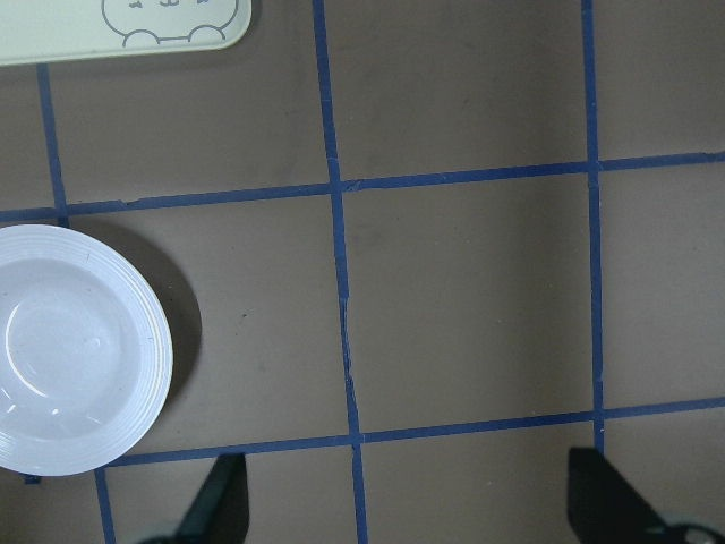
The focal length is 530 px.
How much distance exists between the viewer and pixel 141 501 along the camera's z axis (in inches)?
19.86

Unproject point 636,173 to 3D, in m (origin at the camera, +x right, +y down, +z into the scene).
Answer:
(0.252, -0.091, 0.489)

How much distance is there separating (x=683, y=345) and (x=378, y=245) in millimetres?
313

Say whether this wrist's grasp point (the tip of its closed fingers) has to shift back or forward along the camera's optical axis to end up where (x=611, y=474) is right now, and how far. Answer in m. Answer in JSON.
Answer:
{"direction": "back", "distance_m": 0.032}

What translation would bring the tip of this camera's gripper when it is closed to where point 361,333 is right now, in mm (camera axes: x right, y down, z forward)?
(-15, 0, 335)

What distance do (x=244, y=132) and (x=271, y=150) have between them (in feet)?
0.093

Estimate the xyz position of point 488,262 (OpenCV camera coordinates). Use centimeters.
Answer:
(11.6, -0.9, 49.2)

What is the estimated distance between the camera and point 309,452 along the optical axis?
1.660 feet

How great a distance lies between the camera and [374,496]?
514mm

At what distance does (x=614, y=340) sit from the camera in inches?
19.96

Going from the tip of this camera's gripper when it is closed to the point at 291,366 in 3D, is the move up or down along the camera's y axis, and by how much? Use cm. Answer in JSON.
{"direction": "down", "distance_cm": 3.1}

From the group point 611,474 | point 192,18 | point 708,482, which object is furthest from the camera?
point 708,482

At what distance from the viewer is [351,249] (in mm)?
485

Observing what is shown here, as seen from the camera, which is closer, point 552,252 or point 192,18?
point 192,18

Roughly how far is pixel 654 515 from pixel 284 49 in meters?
0.449

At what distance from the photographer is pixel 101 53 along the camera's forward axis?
1.481 ft

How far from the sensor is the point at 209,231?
477 millimetres

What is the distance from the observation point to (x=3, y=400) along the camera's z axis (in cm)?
47.1

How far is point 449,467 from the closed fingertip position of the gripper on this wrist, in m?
0.385

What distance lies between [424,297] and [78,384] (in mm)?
327

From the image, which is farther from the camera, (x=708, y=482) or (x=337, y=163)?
(x=708, y=482)

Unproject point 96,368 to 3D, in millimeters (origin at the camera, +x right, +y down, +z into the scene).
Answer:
(-245, 89, 481)

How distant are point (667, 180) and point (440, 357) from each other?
269 mm

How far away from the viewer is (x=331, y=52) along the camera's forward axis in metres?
0.464

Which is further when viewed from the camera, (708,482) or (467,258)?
(708,482)

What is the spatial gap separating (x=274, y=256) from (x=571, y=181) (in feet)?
0.926

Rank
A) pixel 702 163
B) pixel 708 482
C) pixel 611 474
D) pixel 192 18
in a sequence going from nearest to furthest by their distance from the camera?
pixel 611 474, pixel 192 18, pixel 702 163, pixel 708 482
